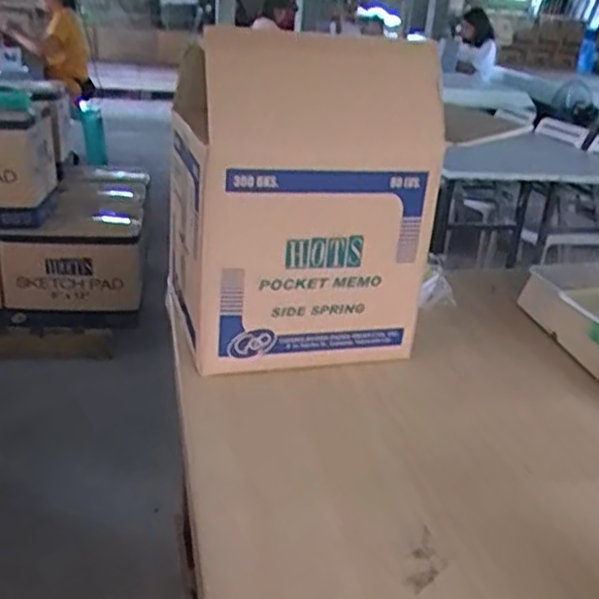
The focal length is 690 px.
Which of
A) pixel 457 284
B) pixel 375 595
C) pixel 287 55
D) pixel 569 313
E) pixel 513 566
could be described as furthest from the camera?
pixel 457 284

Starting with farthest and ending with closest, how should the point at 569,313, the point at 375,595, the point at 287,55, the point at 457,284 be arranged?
the point at 457,284 → the point at 569,313 → the point at 287,55 → the point at 375,595

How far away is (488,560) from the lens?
2.175 ft

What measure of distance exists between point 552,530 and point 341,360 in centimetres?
36.0

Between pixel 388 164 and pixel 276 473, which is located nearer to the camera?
pixel 276 473

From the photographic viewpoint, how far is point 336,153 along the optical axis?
0.870 metres

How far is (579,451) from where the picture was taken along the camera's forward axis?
0.834m

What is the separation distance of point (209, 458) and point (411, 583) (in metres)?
0.258

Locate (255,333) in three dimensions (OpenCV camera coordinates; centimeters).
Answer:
(-5.9, 4.6, 92.1)

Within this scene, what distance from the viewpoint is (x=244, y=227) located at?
0.858 meters

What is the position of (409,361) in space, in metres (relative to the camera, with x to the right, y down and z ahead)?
(0.159, 0.090, 1.000)

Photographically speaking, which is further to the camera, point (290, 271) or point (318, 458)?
point (290, 271)

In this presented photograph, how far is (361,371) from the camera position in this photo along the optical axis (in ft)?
3.146

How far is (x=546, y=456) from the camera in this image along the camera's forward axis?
81.8 centimetres

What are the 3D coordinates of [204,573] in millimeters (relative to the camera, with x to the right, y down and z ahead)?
(-84, 241, 602)

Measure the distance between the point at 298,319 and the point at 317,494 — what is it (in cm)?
28.6

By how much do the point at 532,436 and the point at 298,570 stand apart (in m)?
0.388

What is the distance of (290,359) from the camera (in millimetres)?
951

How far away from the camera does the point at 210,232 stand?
2.780ft

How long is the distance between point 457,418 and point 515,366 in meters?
0.200

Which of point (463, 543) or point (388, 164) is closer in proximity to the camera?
point (463, 543)

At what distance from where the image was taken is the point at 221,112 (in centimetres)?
80.0

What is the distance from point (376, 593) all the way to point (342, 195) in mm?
484
